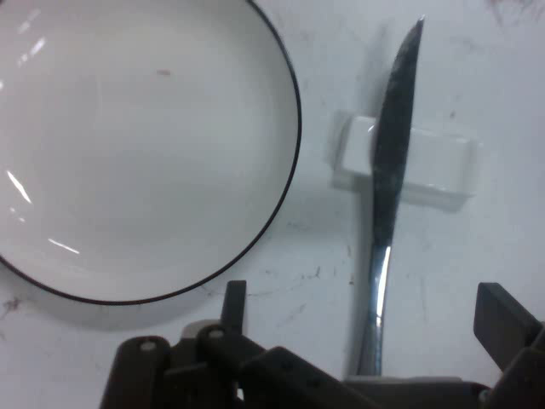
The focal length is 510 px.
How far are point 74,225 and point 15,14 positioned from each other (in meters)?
0.112

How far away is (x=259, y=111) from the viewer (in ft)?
0.886

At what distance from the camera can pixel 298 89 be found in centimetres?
25.3

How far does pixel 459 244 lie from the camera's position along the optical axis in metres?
0.273

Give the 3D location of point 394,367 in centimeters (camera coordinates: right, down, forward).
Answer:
(6.3, 8.6, 27.1)

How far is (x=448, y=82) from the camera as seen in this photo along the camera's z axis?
278 mm

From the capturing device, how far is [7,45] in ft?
0.880

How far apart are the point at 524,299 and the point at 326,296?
0.338 feet

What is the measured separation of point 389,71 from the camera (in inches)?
10.95

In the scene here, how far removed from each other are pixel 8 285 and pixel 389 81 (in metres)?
0.226

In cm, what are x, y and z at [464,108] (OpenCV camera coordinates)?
(10.2, -5.1, 27.7)

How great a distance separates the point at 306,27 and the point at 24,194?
172 millimetres

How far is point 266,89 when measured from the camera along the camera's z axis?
0.267m

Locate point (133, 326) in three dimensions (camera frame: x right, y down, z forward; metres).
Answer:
(-0.073, 0.064, 0.272)

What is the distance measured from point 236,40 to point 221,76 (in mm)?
20

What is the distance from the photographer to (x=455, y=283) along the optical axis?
10.72 inches

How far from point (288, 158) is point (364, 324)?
97mm

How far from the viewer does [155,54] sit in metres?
0.275
